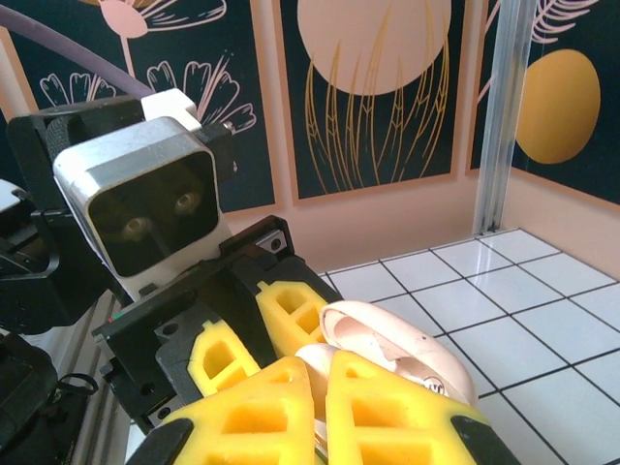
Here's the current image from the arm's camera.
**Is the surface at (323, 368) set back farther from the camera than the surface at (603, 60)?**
no

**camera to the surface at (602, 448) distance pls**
Around 35.7 cm.

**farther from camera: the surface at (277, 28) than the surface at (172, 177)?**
yes

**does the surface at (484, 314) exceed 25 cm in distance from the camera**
yes

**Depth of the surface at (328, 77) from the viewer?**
About 61.0 cm.

